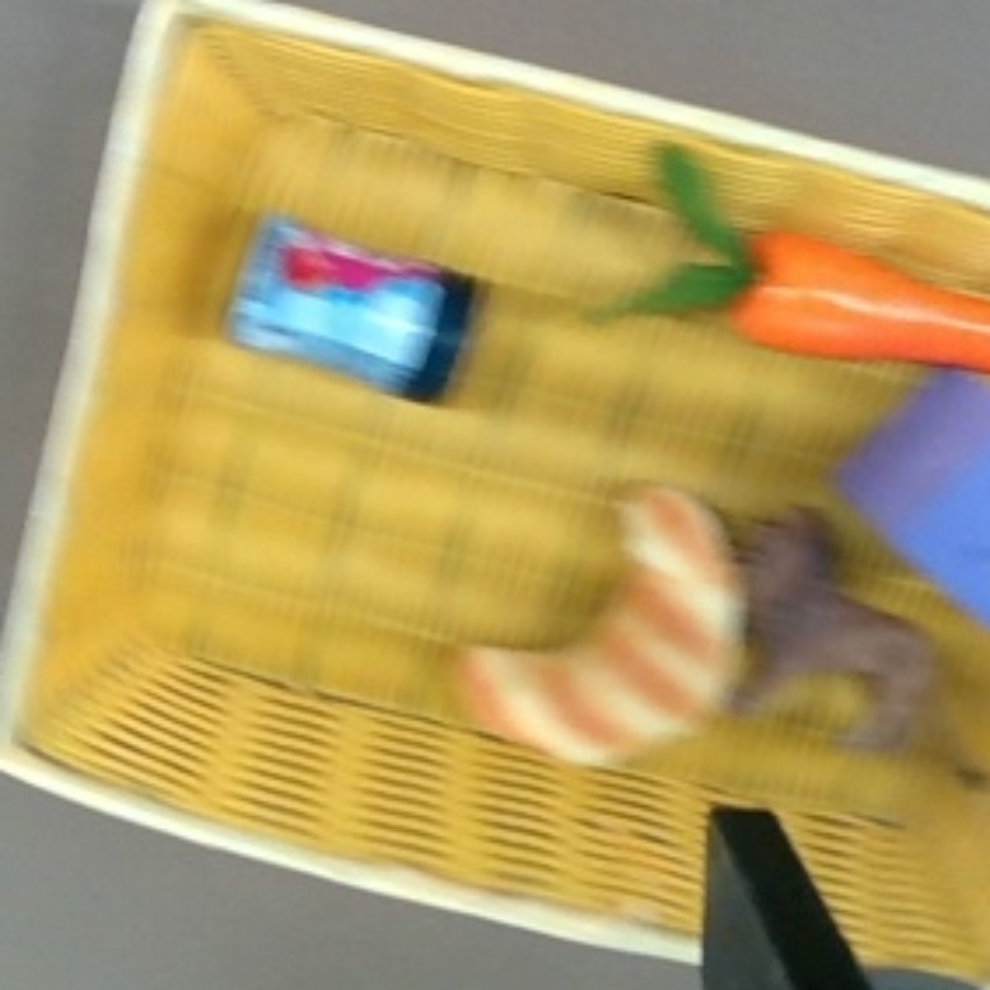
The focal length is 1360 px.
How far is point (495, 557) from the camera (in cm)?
51.8
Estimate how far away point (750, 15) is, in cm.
47.9
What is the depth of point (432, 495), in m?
0.512
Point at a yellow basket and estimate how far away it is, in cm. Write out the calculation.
Position in the image: (267, 550)
Opposite edges: (544, 928), (745, 124)
Apparent size = √((745 - 544)² + (928 - 124)²) = 829 px
Real size ≈ 29.0 cm
Distance from the camera = focal length × real size / apparent size = 1360 × 29.0 / 829 = 47.6 cm
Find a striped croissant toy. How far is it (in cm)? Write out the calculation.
Position in the image: (655, 669)
Opposite edges: (526, 743), (728, 550)
Apparent size = √((728 - 526)² + (743 - 550)²) = 279 px
Real size ≈ 10.4 cm
Distance from the camera = focal length × real size / apparent size = 1360 × 10.4 / 279 = 50.7 cm
